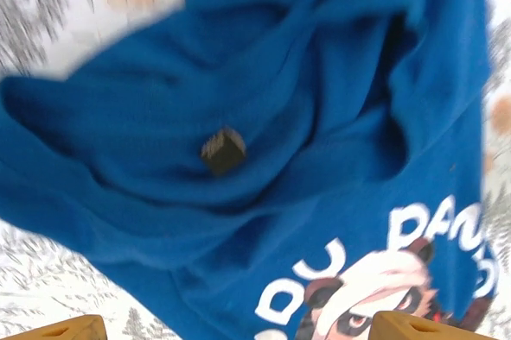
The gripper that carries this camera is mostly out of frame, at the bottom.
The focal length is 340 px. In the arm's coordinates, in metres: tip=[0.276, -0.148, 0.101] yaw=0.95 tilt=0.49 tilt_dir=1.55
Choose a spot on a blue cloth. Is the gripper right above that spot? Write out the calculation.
Blue cloth: at (344, 220)
Spot straight below the gripper: (180, 261)
Error right in the image ≈ 0.089 m
Error up in the image ≈ 0.010 m
Image right, in the arm's axes = (cos(yaw), sin(yaw)) = (cos(0.95), sin(0.95)) = (0.582, 0.813)
Image up, in the arm's axes = (-sin(yaw), cos(yaw)) = (-0.813, 0.582)
Move = error right × image right + error up × image up = 0.089 × (0.582, 0.813) + 0.010 × (-0.813, 0.582) = (0.044, 0.078) m
New position = tip + move = (0.276, -0.148) + (0.044, 0.078) = (0.320, -0.070) m
Length of the move = √(0.044² + 0.078²) = 0.090 m
Lined up (within 0.02 m)? 0.090 ≥ 0.02, so no
